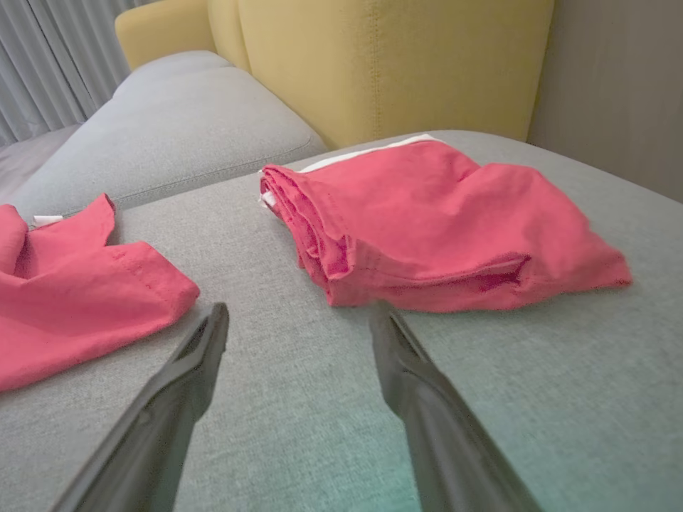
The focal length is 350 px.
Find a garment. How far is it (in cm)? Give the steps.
Pixel: (437, 233)
Endpoints: (290, 230), (585, 217)
Size in pixels = √((585 - 290)² + (230 - 217)²) = 295 px
Real size ≈ 15.2 cm
Depth = focal length · real size / size in pixels = 350 · 15.2 / 295 = 18.0 cm
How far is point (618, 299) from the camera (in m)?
0.168
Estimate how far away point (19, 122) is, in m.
2.910
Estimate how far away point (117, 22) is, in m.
2.210
